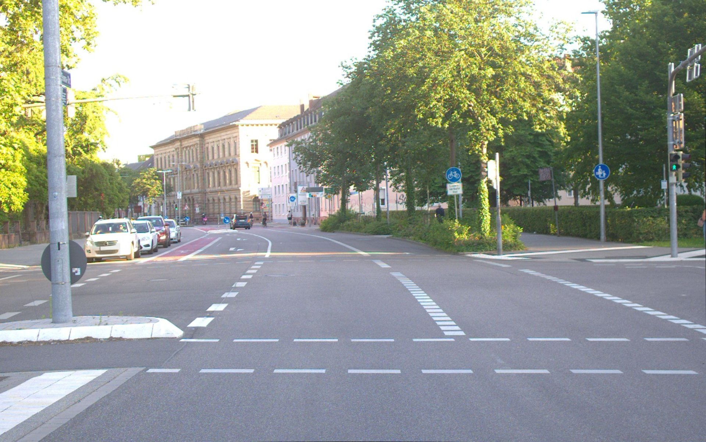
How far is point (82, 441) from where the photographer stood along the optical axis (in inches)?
332

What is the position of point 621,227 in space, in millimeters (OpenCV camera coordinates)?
(10333, 399, 48106)

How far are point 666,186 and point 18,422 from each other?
149ft

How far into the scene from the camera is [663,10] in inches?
1827

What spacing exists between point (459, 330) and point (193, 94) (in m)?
26.5

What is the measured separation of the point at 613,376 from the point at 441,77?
30453 millimetres

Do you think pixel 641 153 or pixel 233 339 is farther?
pixel 641 153

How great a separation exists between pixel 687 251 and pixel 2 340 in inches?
1009

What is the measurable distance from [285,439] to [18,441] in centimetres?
180

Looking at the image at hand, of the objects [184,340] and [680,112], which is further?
[680,112]

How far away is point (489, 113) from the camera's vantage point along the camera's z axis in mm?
42031

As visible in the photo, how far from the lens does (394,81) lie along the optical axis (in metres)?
43.3

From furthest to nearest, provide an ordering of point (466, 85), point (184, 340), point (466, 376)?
point (466, 85) > point (184, 340) > point (466, 376)

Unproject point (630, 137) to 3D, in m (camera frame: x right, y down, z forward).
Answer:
(10.63, -2.95, 47.79)

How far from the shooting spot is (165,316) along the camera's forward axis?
19079 mm

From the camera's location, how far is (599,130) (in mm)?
52300

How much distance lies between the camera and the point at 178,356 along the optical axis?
13.5 meters

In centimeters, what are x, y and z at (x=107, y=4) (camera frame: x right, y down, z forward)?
(-778, -672, 4029)

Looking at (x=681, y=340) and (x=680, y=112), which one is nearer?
(x=681, y=340)

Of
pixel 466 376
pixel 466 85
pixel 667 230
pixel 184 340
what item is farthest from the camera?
pixel 667 230

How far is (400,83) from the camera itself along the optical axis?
4325 centimetres

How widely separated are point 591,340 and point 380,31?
117ft

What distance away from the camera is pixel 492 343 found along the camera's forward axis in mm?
14924
